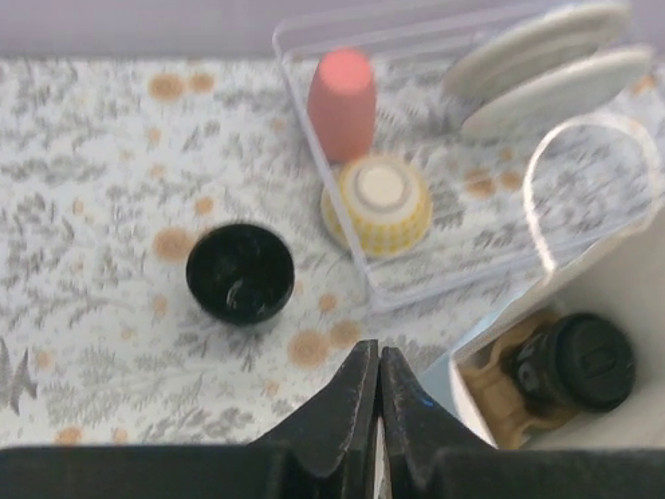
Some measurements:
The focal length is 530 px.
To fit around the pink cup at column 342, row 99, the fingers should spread 7 centimeters.
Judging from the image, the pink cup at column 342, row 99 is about 12 centimeters long.
